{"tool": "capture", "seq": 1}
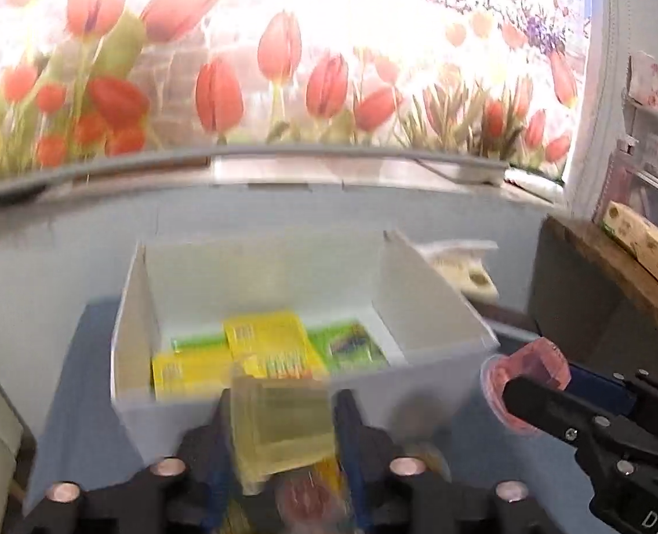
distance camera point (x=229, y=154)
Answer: approximately 451 mm
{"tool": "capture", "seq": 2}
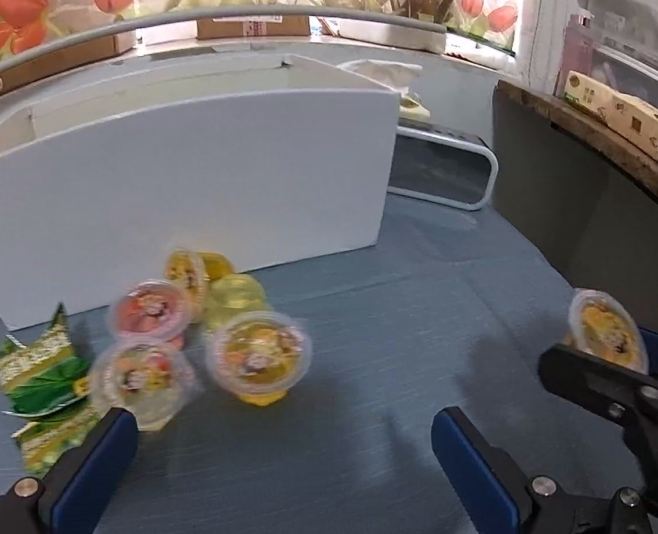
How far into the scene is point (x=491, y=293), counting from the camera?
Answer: approximately 248 mm
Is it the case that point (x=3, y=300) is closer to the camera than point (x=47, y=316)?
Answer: yep
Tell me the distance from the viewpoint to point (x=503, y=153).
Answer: approximately 710 mm
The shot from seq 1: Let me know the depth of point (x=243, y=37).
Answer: approximately 372 mm
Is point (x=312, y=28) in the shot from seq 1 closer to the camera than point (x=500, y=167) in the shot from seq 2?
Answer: yep
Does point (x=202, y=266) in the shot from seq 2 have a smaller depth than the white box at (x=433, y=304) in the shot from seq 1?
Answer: yep
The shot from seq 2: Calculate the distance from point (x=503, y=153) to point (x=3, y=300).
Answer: approximately 865 mm
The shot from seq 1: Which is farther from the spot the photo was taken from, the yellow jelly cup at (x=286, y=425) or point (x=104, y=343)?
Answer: point (x=104, y=343)
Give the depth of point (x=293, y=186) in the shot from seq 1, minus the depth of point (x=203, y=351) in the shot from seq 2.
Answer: 329 mm
